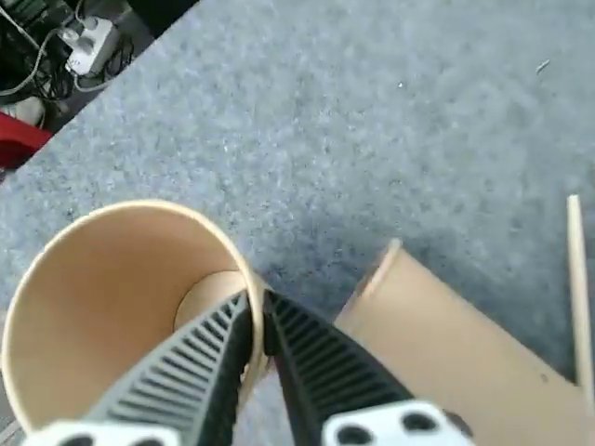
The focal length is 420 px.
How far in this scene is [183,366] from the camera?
3.58 inches

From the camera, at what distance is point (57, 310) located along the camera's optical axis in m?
0.15

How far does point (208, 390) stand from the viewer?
0.279ft

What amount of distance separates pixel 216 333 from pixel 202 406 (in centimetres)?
2.3

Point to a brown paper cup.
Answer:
(102, 288)

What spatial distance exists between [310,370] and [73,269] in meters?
0.10

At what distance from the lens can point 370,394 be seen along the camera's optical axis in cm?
8.5

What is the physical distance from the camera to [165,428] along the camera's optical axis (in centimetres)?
7.5

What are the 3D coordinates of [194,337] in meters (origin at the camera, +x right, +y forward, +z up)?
(-0.022, 0.100, -0.028)

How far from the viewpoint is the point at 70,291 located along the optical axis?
15.2 centimetres

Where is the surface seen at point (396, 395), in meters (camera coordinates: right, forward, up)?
(0.021, 0.085, -0.035)

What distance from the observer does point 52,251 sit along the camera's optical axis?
0.458 ft

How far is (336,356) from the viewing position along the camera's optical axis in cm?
9.6
